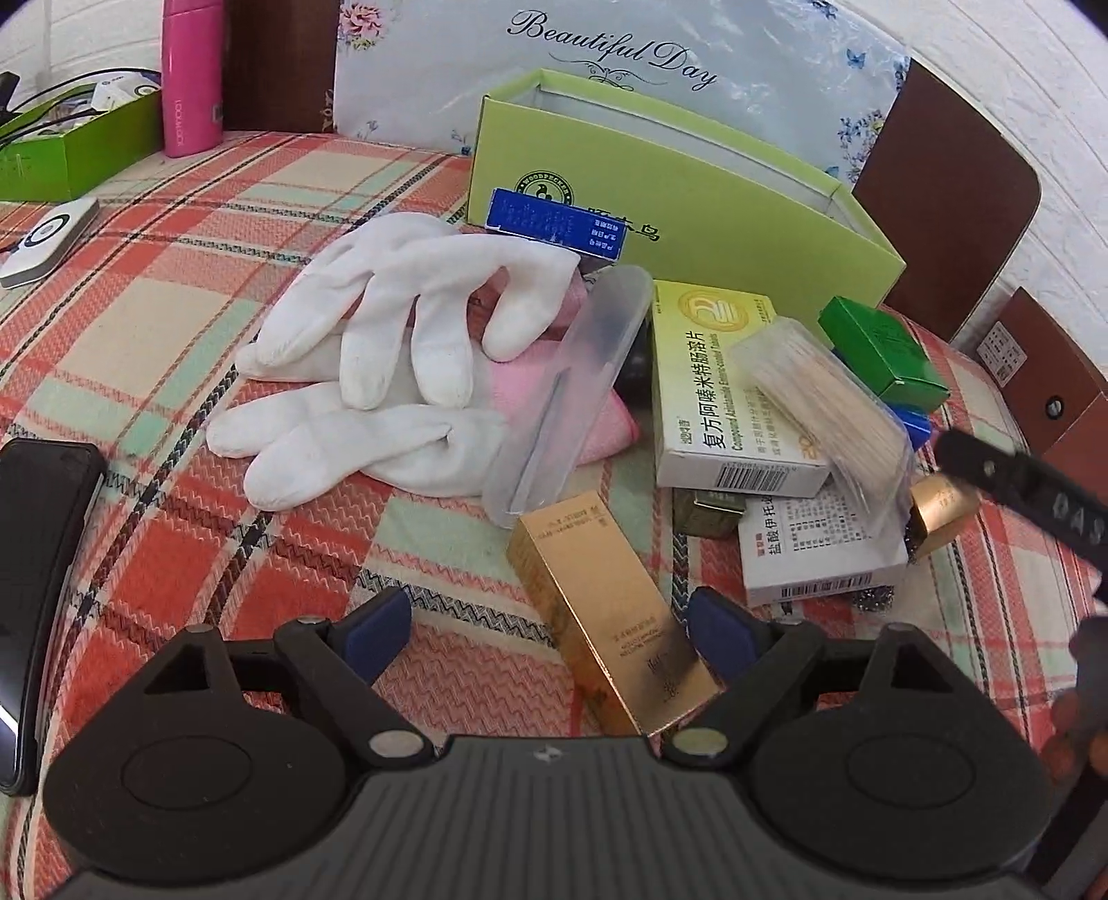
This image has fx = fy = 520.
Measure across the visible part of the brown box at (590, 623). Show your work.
Physical size ≈ 3.7 cm
Edge pixels: (555, 644), (656, 587)
Apparent size = √((656 - 555)² + (644 - 587)²) = 116 px
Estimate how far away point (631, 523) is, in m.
0.200
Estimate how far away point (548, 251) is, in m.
0.190
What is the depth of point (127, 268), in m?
0.220
